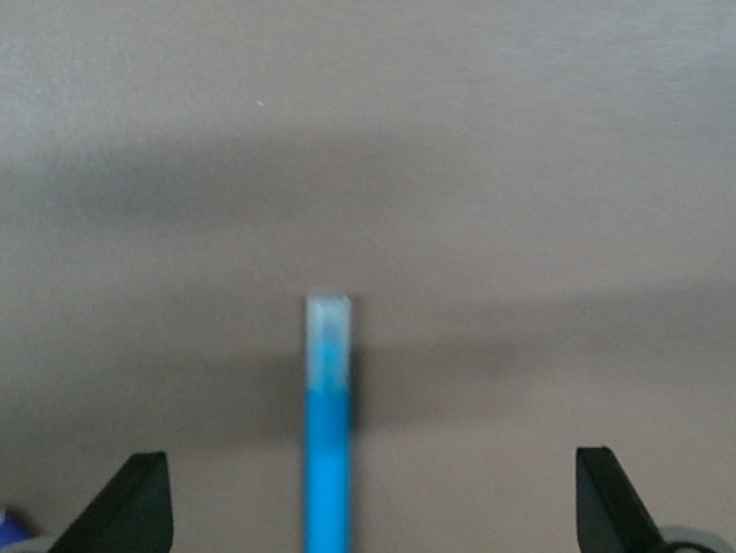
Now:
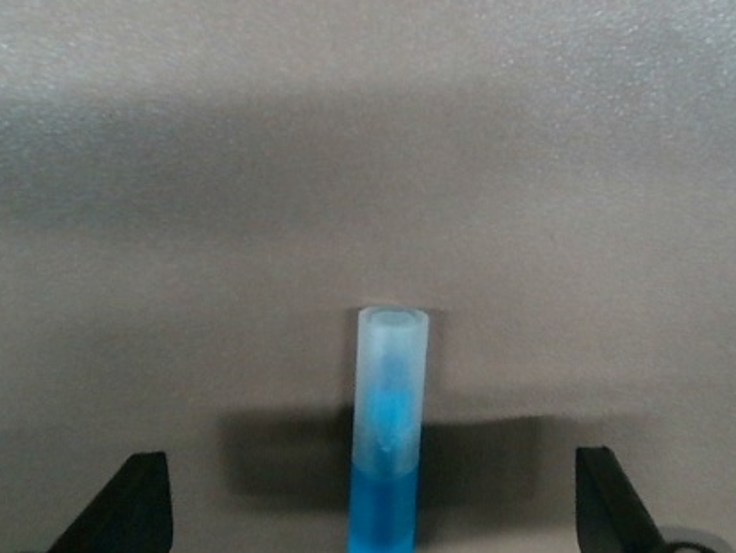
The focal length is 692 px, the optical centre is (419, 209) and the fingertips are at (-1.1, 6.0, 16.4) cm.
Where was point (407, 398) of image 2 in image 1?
[339, 350]
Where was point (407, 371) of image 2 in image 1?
[338, 333]
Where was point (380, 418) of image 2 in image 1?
[323, 362]
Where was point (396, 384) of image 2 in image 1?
[331, 341]
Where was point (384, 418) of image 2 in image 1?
[324, 359]
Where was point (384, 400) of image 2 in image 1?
[324, 350]
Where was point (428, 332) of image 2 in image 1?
[351, 310]
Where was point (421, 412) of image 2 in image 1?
[348, 357]
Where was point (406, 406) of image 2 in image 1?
[337, 352]
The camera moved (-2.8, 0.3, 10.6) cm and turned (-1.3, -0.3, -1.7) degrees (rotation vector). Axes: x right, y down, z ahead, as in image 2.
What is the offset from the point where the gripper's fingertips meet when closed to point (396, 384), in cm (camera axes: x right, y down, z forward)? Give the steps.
In image 1: (331, 341)
Lens distortion: small
Corrected for the turn = (331, 341) rotated by (1.3, 0.3, 1.7) degrees = (331, 322)
Parallax in x = 331 - 396 = -65 px
Pixels from centre = 331 - 419 = -88 px
Depth = (focal length × move right - pixels from centre × move ahead) / parallax = (692 × (-2.8) - (-88) × 10.6) / (-65) = (-1937.6 - (-932.8)) / (-65) = -1004.8 / (-65) = 15.5 cm
Right of the camera = (x - centre x) × depth / focal length = (396 - 419) × 15.5 / 692 = -0.5 cm
Down from the camera = (y - centre y) × depth / focal length = (384 - 209) × 15.5 / 692 = 3.9 cm
Offset = (right, down, depth) - fingertips = (-0.5, 3.9, 15.5) - (-1.1, 6.0, 16.4) = (0.6, -2.1, -0.9) cm
Is that point where the fingertips would close? no
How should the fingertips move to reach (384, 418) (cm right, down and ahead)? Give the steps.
In image 1: (324, 359)
Lens distortion: small
Corrected for the turn = (324, 359) rotated by (1.3, 0.3, 1.7) degrees = (324, 340)
Parallax in y = 340 - 418 = -78 px
Pixels from centre = 340 - 209 = 131 px
Depth = (focal length × move down - pixels from centre × move ahead) / parallax = (692 × 0.3 - 131 × 10.6) / (-78) = (207.6 - 1388.6) / (-78) = -1181 / (-78) = 15.1 cm
Right of the camera = (x - centre x) × depth / focal length = (384 - 419) × 15.1 / 692 = -0.8 cm
Down from the camera = (y - centre y) × depth / focal length = (418 - 209) × 15.1 / 692 = 4.6 cm
Offset = (right, down, depth) - fingertips = (-0.8, 4.6, 15.1) - (-1.1, 6.0, 16.4) = (0.3, -1.4, -1.3) cm
Is that point where the fingertips would close? maybe
